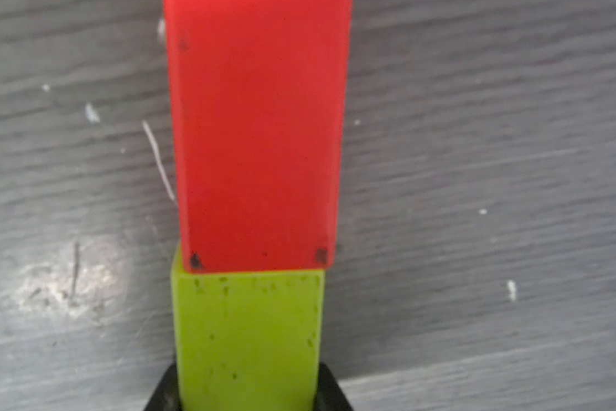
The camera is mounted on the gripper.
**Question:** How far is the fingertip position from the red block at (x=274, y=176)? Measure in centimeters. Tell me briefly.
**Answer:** I'd put it at 5.9 centimetres.

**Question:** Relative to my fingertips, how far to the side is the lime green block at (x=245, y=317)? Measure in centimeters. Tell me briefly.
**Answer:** About 0.2 centimetres to the left.

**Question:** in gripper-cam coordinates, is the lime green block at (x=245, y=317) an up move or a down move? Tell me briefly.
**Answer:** Up, in the camera frame.

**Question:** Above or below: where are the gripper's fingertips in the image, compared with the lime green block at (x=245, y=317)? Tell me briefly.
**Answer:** In the image, the gripper's fingertips are below the lime green block at (x=245, y=317).

